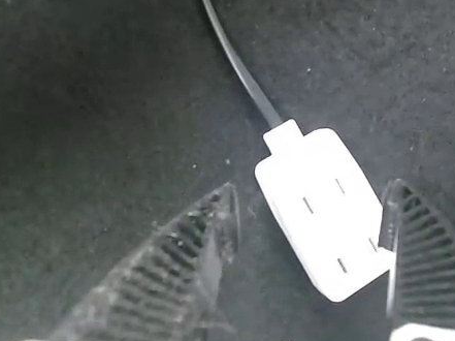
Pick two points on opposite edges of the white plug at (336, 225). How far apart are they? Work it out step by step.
Physical size ~ 5.6 cm
Endpoints: (279, 125), (369, 282)
Size in the image = sqrt((369 - 279)**2 + (282 - 125)**2) = 181 px
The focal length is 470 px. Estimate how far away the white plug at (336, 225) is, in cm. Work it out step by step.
Depth = focal length * physical size / size in the image = 470 * 5.6 / 181 = 14.5 cm
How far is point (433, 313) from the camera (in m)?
0.09
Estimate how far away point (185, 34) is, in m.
0.15
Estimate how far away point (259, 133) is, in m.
0.16
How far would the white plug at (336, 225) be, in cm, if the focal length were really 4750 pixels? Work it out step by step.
Depth = focal length * physical size / size in the image = 4750 * 5.6 / 181 = 147.0 cm
